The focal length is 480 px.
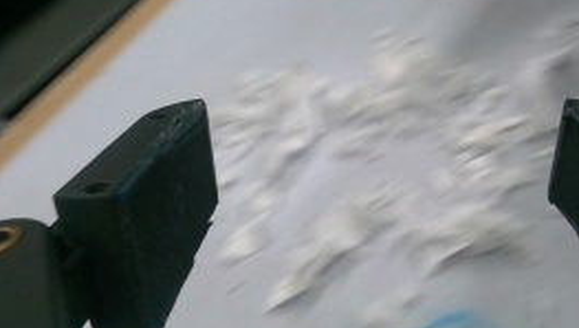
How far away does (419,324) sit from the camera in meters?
0.19

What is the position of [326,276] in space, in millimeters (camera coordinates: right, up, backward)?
(18, -52, -221)

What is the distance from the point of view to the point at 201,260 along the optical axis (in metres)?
0.26

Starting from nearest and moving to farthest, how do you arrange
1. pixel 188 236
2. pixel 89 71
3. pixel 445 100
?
pixel 188 236, pixel 445 100, pixel 89 71

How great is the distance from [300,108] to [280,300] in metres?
0.13

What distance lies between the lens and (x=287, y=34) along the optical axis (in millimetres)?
364

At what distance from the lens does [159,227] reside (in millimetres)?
86

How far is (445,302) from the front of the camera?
18.9 cm

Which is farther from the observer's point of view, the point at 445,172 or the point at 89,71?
the point at 89,71

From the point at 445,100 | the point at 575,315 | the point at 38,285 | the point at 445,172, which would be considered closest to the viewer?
the point at 38,285

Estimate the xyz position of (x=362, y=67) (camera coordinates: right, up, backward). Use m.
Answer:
(0.047, 0.062, -0.304)

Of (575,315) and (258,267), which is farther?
(258,267)

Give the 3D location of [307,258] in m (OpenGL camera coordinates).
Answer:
(0.009, -0.046, -0.232)

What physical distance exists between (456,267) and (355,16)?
0.695 ft

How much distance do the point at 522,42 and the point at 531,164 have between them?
88 mm

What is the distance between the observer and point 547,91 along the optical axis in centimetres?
22.8

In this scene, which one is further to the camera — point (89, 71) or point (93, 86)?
point (89, 71)

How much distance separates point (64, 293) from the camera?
72mm

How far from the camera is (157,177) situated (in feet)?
0.28

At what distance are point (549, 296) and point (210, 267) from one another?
0.536 feet

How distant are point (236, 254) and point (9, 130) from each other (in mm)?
349

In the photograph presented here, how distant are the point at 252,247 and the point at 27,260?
0.600ft

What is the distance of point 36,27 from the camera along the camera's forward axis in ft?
5.23
